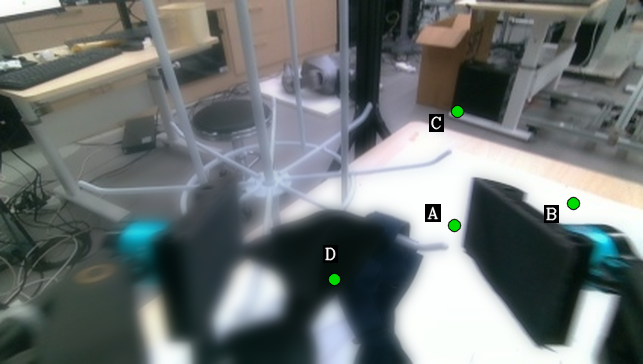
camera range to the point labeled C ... 218.8 centimetres
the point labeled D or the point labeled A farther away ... the point labeled A
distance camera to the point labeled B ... 47.6 centimetres
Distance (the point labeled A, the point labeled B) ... 19.0 centimetres
